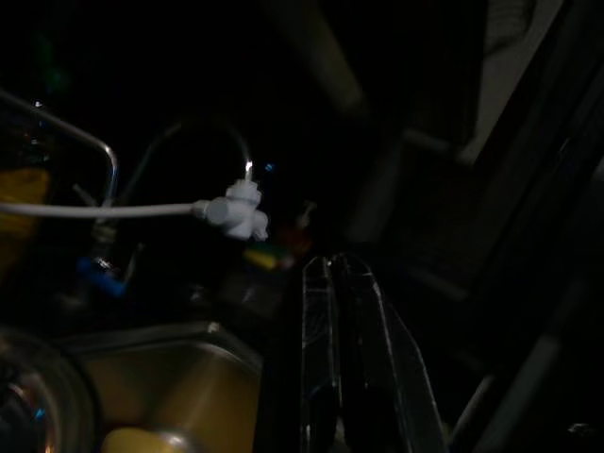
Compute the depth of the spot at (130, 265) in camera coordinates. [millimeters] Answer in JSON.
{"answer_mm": 473}
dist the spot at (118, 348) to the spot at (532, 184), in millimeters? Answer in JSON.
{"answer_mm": 863}
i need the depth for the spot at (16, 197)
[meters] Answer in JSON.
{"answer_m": 0.401}
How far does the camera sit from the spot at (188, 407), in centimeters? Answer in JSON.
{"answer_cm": 62.0}
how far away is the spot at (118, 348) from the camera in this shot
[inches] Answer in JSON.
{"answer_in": 20.0}
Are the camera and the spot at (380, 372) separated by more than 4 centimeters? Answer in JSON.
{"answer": true}
